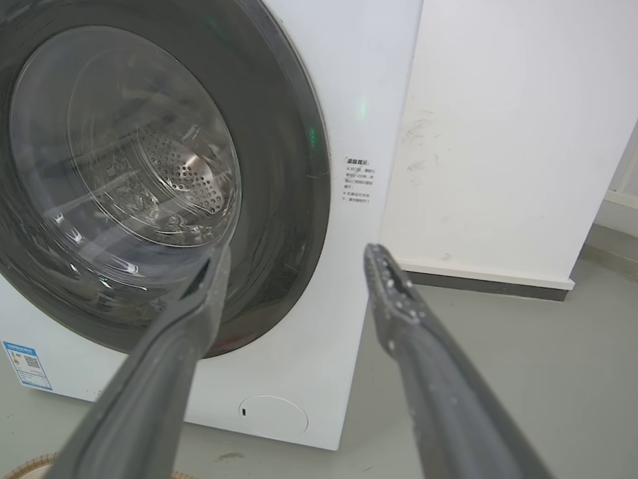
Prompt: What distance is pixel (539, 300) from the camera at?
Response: 104.9 centimeters, roughly.

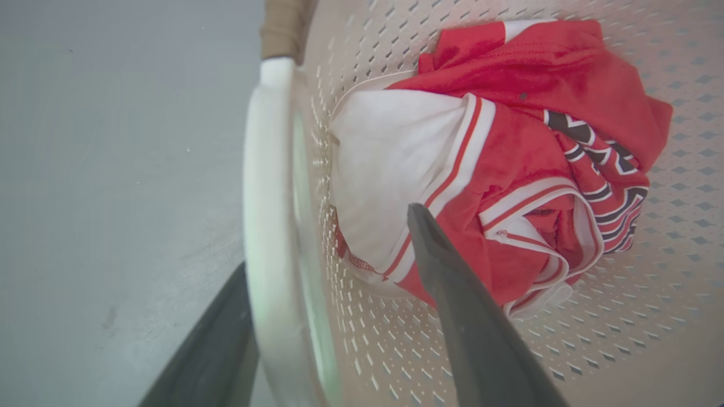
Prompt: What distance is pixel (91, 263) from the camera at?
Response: 21.8 centimeters, roughly.

